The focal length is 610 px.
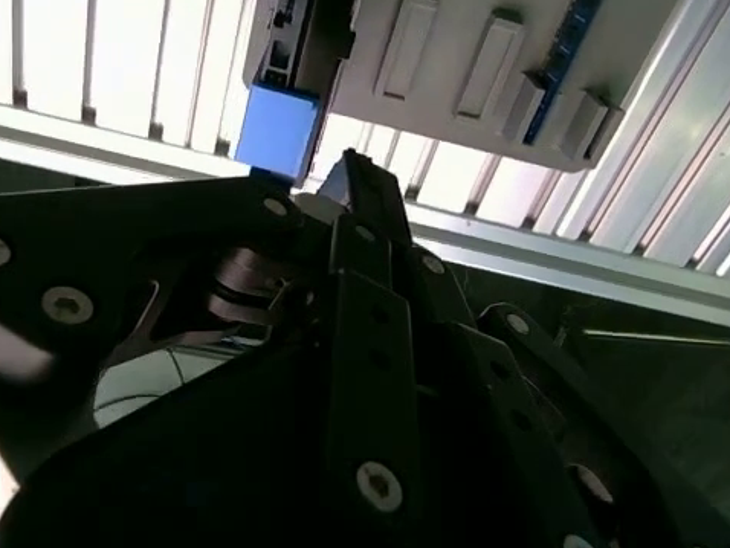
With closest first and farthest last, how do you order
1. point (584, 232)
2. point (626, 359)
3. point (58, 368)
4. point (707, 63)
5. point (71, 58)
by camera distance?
point (58, 368) → point (71, 58) → point (707, 63) → point (584, 232) → point (626, 359)

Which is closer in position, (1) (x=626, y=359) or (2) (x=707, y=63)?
(2) (x=707, y=63)

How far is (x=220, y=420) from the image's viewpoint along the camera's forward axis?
7.1 cm

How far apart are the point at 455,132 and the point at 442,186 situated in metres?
0.039

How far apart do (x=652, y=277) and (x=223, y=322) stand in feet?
1.239

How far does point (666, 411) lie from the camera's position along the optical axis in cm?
163.2

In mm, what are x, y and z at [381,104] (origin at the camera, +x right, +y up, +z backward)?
(9, 94, -331)

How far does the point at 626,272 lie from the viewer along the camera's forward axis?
1.375 feet

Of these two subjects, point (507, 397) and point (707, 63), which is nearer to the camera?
point (507, 397)

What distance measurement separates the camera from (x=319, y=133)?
18.7 cm

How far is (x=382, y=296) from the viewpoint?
0.323ft

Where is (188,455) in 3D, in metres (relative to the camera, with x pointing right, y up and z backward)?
(-0.019, -0.019, -0.065)

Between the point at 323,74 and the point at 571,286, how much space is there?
0.295 meters

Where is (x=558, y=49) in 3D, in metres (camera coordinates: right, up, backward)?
(0.099, 0.115, -0.311)

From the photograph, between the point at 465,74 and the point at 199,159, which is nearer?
the point at 465,74

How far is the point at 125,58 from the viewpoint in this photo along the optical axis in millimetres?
315

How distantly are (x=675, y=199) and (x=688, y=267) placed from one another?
0.058m

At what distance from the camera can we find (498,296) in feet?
4.786

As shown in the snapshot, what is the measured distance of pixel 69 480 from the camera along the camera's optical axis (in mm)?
56

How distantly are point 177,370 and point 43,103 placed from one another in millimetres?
1044

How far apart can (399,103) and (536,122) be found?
7.3 centimetres

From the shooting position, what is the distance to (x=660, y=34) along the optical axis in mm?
322

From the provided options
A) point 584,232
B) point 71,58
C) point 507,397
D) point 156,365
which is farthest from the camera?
point 156,365
